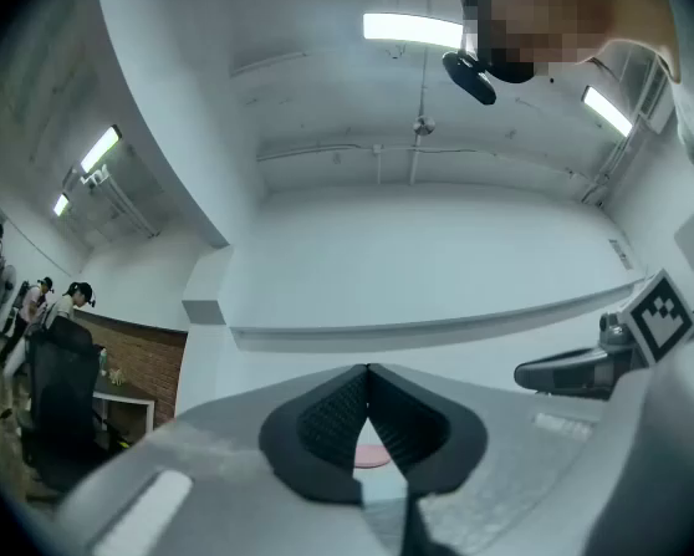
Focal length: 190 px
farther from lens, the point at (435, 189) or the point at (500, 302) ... the point at (435, 189)
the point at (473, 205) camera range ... 1.6m
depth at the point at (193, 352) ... 1.2m
